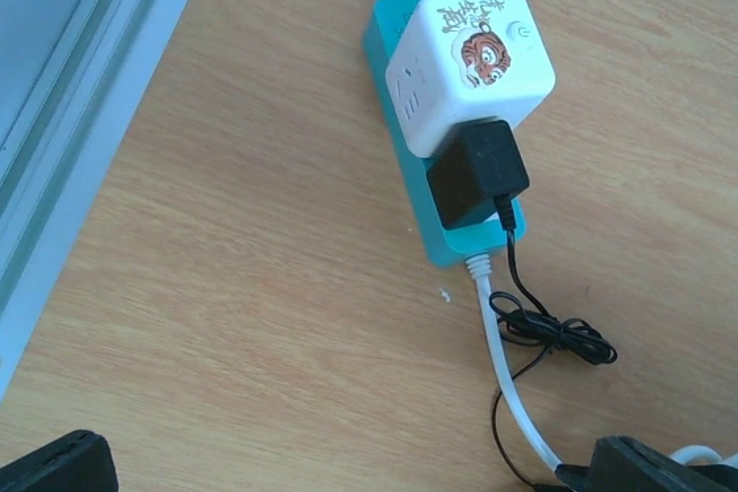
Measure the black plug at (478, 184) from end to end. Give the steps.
Actual size ≈ 4.8 cm
Edges: (478, 123), (478, 222)
Apparent size = 222 − 123 = 99 px
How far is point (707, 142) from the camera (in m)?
0.353
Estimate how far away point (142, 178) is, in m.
0.281
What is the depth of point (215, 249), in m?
0.280
